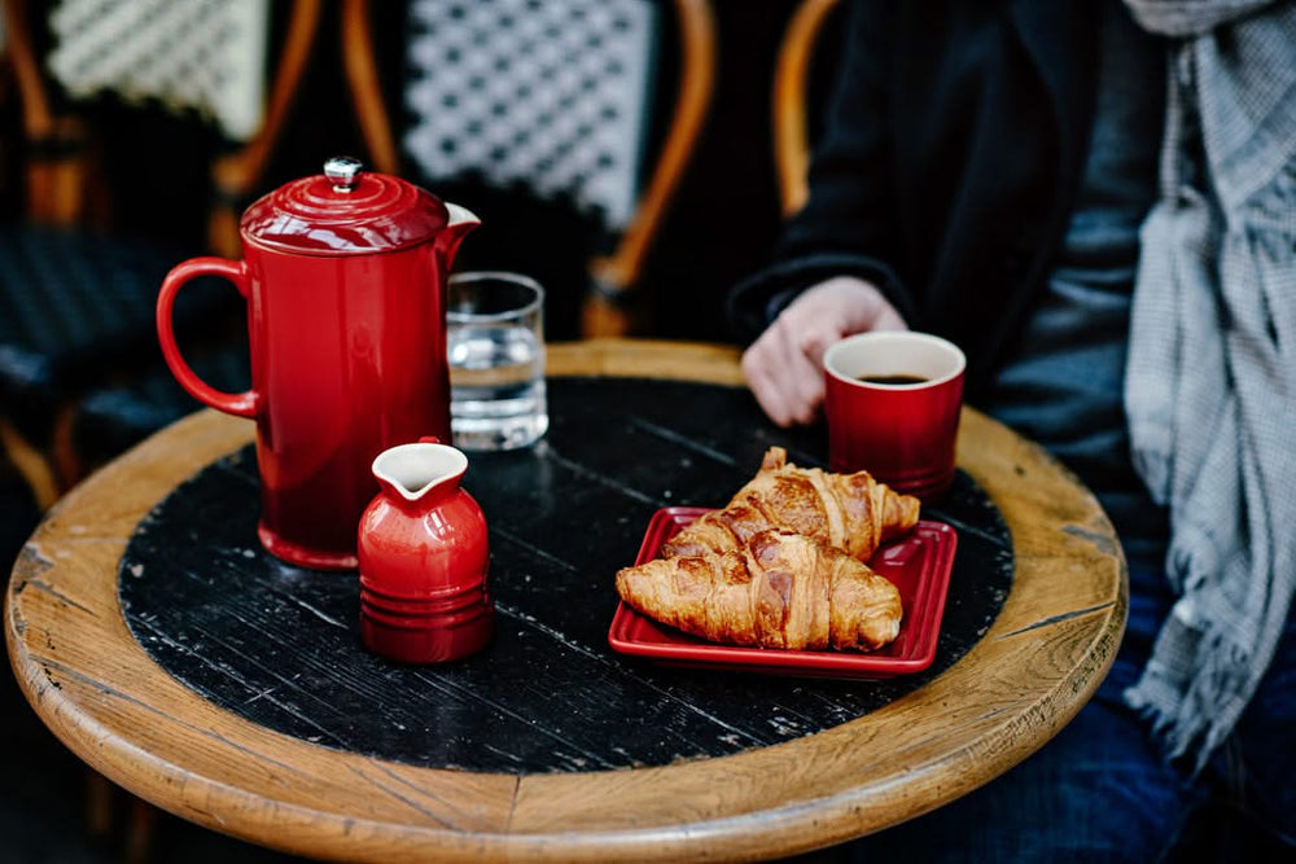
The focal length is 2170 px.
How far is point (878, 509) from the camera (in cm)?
113.4
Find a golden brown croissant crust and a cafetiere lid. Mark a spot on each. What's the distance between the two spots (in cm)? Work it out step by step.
Golden brown croissant crust: at (767, 596), depth ≈ 104.6 cm
Cafetiere lid: at (344, 214), depth ≈ 108.4 cm
Offset in the image plane ≈ 28.2 cm
Depth offset = 108.4 - 104.6 = 3.8 cm
Total distance = √(offset in the image plane² + depth offset²) = √(28.2² + 3.8²) = 28.5 cm
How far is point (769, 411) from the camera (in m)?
1.354
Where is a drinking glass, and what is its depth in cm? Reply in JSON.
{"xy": [495, 360], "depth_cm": 129.0}
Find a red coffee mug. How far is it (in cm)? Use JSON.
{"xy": [894, 408], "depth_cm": 120.0}
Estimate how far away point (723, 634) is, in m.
1.055
